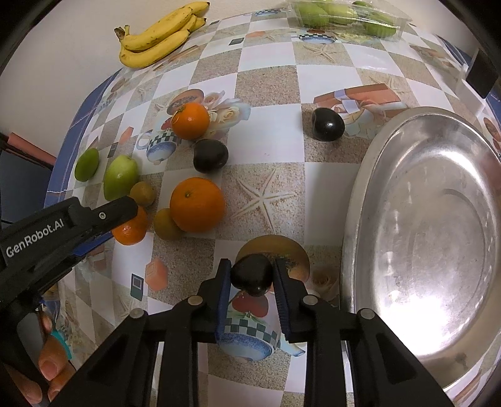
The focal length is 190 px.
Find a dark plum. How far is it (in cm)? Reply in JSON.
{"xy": [251, 275], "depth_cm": 11.4}
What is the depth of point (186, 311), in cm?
6.8
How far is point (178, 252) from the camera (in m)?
0.155
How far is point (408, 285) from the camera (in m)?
0.097
